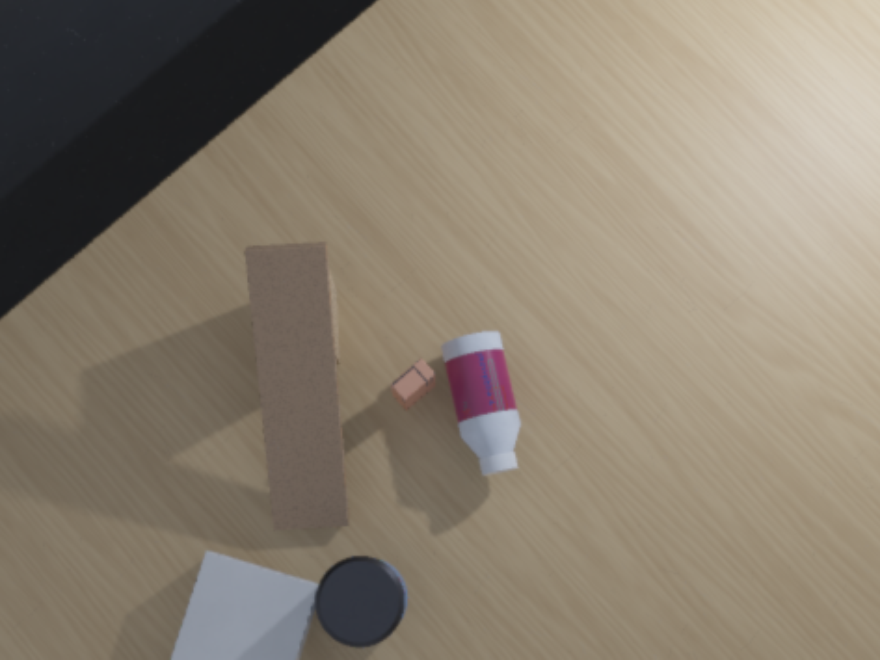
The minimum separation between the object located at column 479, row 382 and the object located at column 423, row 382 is 0.4 inches.
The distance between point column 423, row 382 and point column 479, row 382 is 1.9 inches.
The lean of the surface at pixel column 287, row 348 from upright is 60°.
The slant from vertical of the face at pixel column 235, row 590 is 90°.
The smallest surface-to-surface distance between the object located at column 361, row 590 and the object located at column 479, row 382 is 4.1 inches.
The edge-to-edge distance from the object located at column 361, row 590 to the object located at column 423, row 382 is 5.0 inches.
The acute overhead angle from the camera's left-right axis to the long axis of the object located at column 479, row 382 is 78°.
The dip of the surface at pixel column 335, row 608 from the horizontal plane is 0°.
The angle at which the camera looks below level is 78°.
